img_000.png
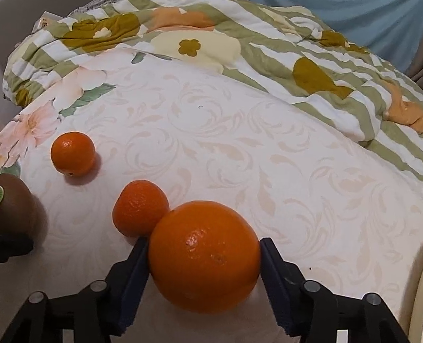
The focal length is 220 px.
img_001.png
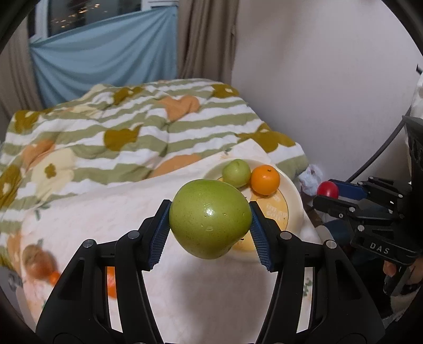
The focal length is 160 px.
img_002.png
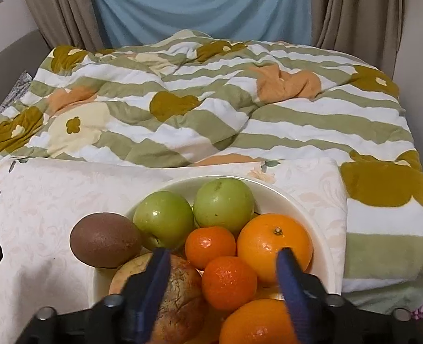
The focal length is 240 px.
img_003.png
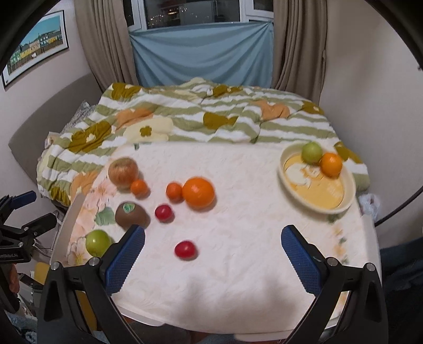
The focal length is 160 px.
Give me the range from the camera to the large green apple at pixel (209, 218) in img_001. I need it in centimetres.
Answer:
Approx. 8.3 cm
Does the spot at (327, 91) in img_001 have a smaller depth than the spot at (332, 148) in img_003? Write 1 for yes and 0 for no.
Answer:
0
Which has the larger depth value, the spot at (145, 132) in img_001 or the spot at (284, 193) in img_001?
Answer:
The spot at (145, 132) in img_001
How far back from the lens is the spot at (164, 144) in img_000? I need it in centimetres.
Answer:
Approx. 17.7 cm
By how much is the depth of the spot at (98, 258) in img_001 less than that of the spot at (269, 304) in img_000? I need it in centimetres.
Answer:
5.9 cm
